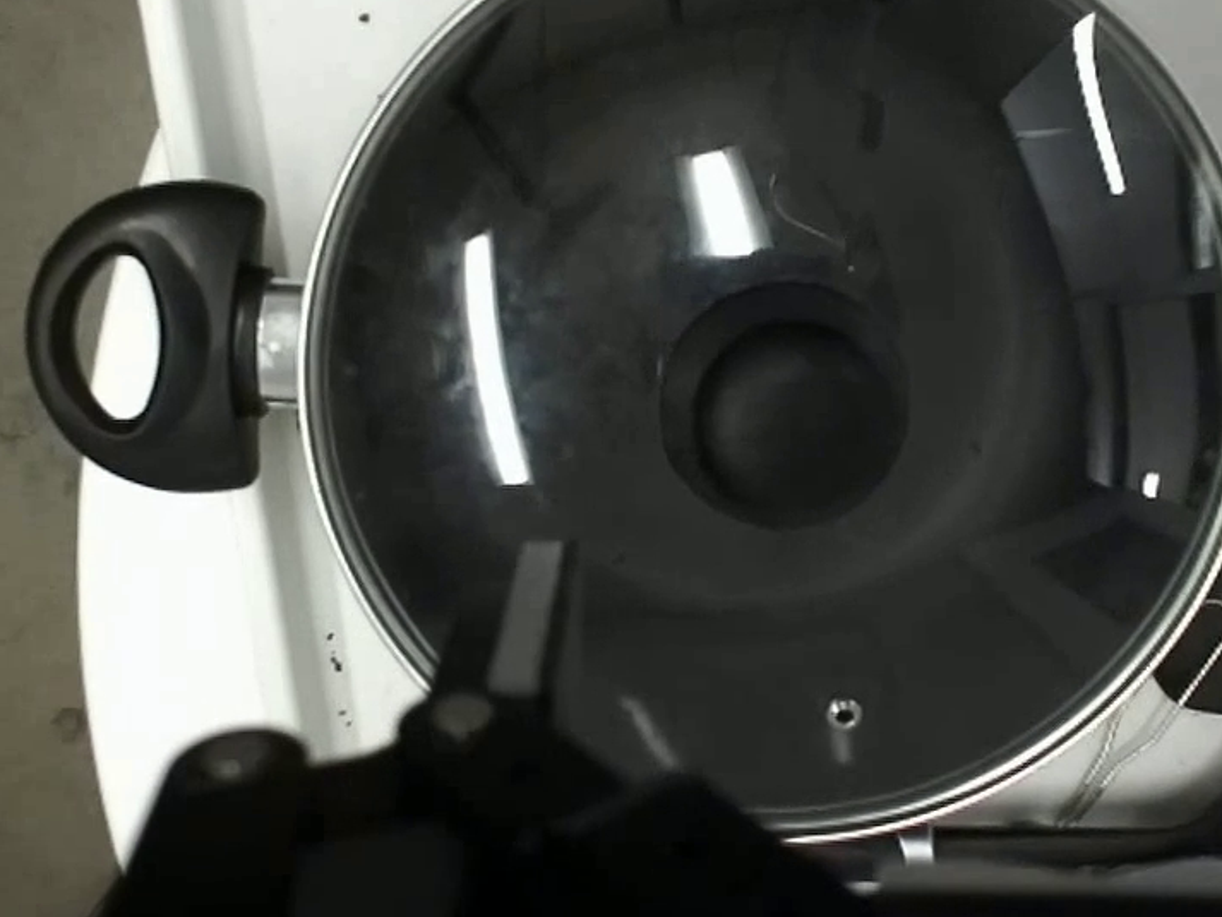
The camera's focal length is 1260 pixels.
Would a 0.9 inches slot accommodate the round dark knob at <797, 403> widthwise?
No
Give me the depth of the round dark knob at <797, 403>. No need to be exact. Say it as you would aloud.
Eleven inches
